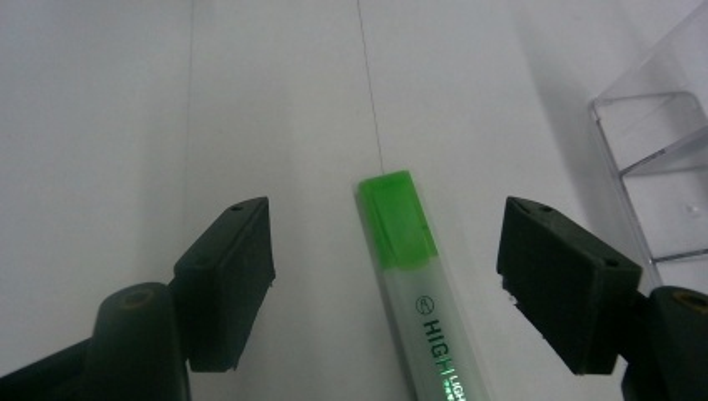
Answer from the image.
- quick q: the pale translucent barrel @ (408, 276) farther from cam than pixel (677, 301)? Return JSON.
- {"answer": true}
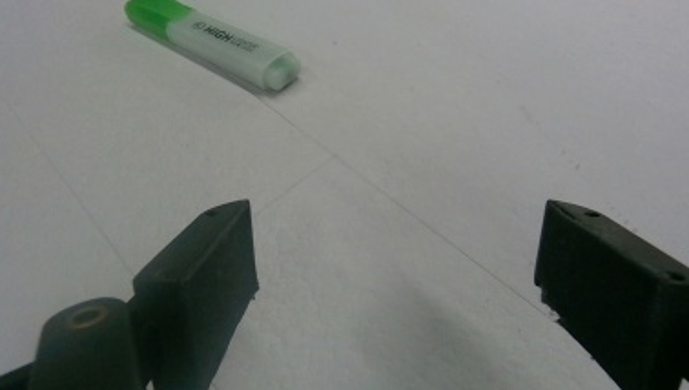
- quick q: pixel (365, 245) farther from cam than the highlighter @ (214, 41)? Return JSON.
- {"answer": false}
